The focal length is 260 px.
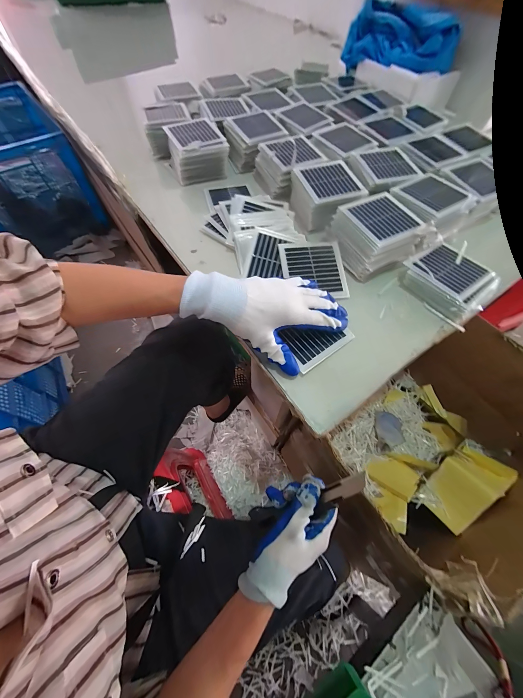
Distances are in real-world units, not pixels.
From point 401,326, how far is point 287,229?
0.229 meters

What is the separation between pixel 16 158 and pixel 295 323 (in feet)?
5.536

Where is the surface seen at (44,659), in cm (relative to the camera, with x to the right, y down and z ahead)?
(-14.7, 21.1, 17.6)

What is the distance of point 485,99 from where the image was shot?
63.9 centimetres

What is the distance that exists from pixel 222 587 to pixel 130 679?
0.400 ft

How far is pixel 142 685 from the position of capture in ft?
0.936

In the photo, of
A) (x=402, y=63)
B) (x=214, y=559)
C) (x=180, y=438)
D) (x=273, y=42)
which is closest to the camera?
(x=214, y=559)

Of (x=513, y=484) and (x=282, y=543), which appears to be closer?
(x=282, y=543)

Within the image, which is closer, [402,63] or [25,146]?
[402,63]

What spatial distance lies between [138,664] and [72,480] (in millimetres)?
224

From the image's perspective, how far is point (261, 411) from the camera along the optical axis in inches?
30.10

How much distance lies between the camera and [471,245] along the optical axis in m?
0.466

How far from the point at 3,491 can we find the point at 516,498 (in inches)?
35.23

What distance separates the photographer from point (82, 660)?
192mm

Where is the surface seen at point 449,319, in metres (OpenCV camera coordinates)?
(0.266, -0.042, 0.367)

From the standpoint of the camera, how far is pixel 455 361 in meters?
0.810

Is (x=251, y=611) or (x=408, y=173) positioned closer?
(x=251, y=611)

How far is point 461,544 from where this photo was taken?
578 mm

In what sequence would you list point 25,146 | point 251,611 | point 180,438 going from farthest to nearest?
point 25,146
point 180,438
point 251,611

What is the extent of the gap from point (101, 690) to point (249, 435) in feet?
2.702

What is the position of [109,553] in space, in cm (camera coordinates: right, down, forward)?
(-14.7, 19.7, 25.0)

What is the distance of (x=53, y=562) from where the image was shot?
0.670 feet

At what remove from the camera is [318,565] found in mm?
397
